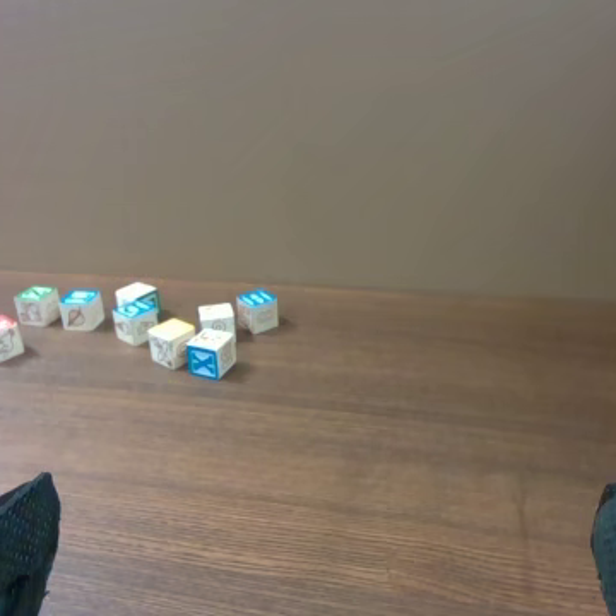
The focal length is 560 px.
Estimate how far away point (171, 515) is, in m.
0.33
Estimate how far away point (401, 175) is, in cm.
57.5
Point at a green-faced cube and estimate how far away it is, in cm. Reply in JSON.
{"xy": [136, 315], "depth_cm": 51.1}
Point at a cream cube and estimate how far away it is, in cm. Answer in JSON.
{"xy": [36, 300], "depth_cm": 54.5}
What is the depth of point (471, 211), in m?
0.58
